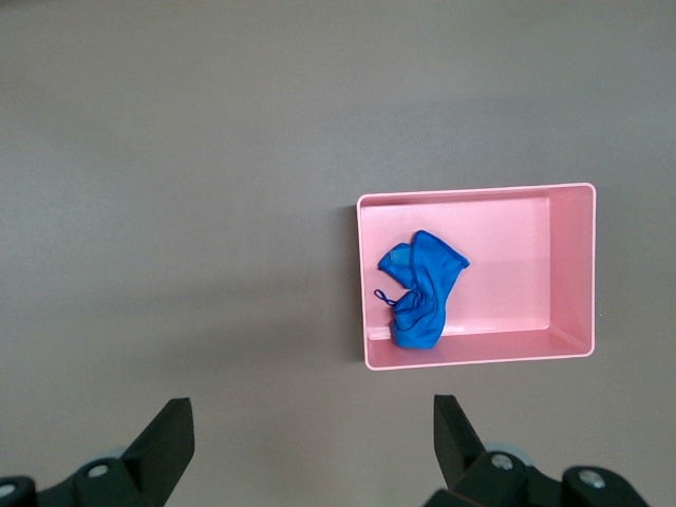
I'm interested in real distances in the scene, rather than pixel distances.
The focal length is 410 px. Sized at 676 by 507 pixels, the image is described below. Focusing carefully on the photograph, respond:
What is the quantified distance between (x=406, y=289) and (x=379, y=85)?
31.8cm

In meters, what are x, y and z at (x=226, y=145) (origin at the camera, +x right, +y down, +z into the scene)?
(-0.175, -0.168, 0.625)

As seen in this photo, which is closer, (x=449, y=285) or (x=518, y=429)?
(x=449, y=285)

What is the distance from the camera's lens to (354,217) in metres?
0.639

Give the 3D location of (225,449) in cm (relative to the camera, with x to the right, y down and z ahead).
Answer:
(-19.3, 32.5, 68.0)

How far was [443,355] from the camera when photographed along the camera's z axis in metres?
0.594

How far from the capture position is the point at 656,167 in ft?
2.078

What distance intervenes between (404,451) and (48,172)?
0.725m

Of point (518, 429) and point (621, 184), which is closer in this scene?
point (621, 184)

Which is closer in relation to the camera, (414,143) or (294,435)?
(414,143)

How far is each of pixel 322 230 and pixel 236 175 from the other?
0.158m

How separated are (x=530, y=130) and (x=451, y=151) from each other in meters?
0.126

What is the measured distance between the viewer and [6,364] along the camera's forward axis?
2.165ft

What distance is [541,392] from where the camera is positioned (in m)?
0.673

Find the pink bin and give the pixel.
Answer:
(570,265)

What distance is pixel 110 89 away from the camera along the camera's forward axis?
2.014 feet

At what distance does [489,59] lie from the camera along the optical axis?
614 millimetres

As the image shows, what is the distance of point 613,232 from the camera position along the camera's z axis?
64.4cm
